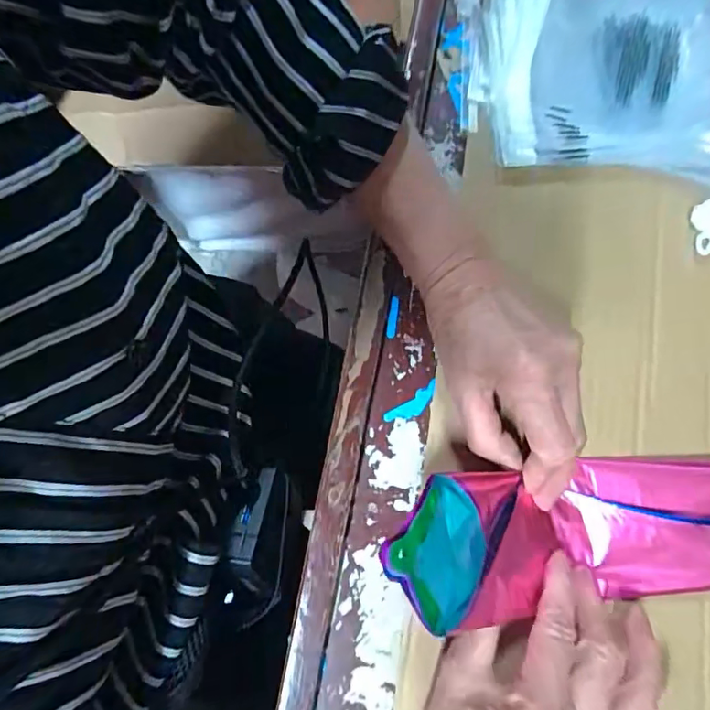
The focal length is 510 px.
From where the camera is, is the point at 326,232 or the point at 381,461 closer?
the point at 381,461

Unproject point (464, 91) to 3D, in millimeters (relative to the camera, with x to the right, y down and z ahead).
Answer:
(83, -200, 377)

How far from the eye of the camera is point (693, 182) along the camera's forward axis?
354 mm

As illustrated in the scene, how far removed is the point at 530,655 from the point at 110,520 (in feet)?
0.701

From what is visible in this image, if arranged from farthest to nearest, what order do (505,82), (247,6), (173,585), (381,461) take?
(505,82) > (381,461) > (173,585) > (247,6)

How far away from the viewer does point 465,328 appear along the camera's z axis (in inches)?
11.21

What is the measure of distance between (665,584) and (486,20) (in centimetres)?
41.1

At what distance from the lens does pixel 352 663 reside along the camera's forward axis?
1.030 feet

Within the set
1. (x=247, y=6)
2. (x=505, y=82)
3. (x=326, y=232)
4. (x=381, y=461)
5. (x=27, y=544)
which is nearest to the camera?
(x=27, y=544)

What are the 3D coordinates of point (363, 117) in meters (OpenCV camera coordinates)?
(0.005, -0.121, 0.255)

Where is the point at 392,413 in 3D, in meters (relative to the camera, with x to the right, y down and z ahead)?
(0.025, 0.038, 0.339)

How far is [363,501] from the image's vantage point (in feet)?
1.083

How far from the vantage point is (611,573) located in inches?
12.44

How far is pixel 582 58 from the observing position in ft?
1.197

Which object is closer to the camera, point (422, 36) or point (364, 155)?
point (364, 155)

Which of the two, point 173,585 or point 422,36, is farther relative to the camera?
point 422,36

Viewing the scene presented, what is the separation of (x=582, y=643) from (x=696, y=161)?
0.324m

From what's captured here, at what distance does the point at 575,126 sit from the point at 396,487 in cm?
28.2

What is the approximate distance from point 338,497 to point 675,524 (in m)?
0.204

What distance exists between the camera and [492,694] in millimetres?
269

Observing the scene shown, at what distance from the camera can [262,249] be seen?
109.4 centimetres

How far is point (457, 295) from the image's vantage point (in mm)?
289

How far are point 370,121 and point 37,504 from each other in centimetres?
22.3
